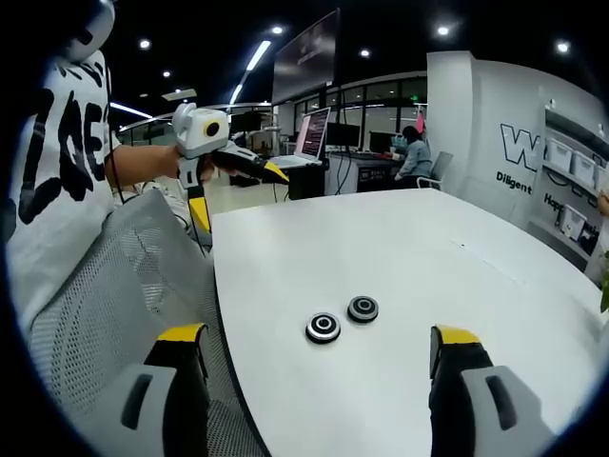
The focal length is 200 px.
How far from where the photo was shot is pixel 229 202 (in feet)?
8.651

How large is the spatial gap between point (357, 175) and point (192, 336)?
2.200 meters

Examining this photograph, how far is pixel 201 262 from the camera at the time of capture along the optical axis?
326 millimetres

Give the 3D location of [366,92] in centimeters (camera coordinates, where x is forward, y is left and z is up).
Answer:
(336.5, -110.7, 296.6)

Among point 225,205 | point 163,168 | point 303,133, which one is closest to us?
point 163,168

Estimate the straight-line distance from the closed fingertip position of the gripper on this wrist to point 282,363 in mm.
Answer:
121

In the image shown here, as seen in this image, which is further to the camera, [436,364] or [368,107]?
[368,107]

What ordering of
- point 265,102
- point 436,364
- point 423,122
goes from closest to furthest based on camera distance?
1. point 436,364
2. point 423,122
3. point 265,102

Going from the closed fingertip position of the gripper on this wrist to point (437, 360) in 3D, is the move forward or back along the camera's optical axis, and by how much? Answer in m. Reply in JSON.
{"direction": "back", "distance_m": 0.060}

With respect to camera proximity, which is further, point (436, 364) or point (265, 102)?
point (265, 102)

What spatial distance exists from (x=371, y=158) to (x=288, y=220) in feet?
6.425

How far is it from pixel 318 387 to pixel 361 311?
11.6cm

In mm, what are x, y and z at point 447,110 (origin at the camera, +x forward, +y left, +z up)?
(1673, -1601, 1477)

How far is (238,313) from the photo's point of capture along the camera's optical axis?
26.0cm

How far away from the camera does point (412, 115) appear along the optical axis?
2772mm

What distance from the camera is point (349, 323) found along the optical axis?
255mm

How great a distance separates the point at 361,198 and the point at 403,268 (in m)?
0.432

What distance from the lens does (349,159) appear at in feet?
6.861

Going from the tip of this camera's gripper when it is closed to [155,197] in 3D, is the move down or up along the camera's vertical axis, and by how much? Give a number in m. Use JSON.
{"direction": "up", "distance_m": 0.121}

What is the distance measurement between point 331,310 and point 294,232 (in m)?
0.249

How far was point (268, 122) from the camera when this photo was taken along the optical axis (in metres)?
4.032

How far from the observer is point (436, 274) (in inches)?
13.57

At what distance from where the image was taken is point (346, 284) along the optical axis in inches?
12.88

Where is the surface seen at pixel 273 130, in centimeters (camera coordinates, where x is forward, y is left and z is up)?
(353.5, 79.6, 202.8)

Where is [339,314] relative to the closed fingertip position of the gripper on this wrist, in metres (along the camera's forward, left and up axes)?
(0.143, -0.032, -0.053)

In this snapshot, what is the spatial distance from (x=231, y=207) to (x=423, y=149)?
2.426 meters

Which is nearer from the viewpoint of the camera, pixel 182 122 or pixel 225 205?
pixel 182 122
